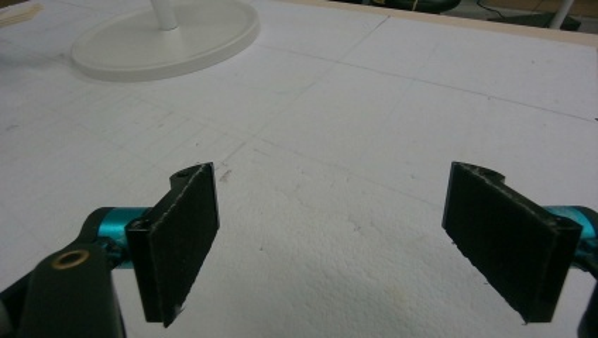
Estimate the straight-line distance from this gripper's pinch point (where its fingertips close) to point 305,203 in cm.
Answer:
5.6

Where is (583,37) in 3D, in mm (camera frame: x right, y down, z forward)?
(263, -121, 282)

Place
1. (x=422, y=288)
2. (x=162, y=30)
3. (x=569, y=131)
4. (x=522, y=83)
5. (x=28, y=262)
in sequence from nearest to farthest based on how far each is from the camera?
(x=422, y=288)
(x=28, y=262)
(x=569, y=131)
(x=522, y=83)
(x=162, y=30)

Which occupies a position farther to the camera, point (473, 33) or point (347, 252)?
point (473, 33)

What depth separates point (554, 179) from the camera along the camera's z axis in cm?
16.5

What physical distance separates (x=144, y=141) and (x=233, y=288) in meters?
0.137

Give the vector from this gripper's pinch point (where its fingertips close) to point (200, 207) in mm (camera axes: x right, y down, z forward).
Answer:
(-37, 5, -23)

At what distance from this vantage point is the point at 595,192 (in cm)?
15.7

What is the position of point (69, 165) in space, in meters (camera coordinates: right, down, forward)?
(-0.156, -0.002, 0.207)

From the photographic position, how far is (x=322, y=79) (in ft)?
0.863

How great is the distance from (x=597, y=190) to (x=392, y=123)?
0.371 feet

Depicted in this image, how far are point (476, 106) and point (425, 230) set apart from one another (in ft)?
0.397

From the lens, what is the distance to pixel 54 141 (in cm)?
22.8

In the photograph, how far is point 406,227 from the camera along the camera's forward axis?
151mm

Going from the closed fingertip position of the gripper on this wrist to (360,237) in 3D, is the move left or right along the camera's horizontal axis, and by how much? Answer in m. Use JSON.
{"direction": "right", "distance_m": 0.021}

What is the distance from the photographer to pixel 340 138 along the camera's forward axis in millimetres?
204

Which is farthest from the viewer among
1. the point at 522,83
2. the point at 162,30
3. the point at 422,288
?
the point at 162,30

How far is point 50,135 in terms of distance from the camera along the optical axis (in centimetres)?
23.4

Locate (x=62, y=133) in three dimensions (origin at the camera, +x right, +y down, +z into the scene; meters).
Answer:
(-0.182, -0.028, 0.235)

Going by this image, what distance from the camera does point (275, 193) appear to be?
174 mm

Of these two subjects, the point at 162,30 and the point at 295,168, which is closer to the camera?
the point at 295,168

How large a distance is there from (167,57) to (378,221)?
0.837 ft

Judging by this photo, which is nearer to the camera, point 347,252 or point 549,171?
point 347,252

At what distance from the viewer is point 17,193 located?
0.191 meters

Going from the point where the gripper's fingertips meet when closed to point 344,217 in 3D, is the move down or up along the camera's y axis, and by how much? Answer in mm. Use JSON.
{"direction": "down", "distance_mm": 19}

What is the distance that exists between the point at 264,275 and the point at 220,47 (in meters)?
0.240

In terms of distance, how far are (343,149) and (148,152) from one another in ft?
0.432
